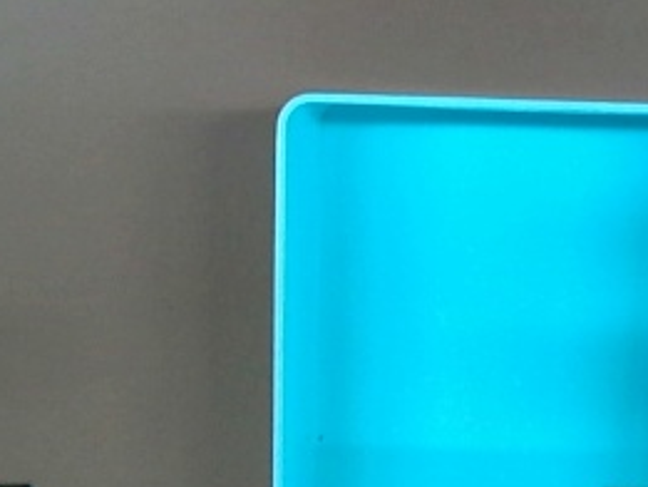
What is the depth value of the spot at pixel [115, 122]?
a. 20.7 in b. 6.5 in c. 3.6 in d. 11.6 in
a
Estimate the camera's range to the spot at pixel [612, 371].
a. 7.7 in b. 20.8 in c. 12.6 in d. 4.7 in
b
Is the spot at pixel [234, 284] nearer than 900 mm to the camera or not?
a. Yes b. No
a
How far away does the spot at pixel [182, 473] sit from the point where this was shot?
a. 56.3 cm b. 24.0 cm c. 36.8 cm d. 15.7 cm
a
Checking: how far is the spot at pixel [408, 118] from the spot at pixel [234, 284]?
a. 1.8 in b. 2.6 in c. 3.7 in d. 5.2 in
d
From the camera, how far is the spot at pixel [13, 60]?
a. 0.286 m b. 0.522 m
b
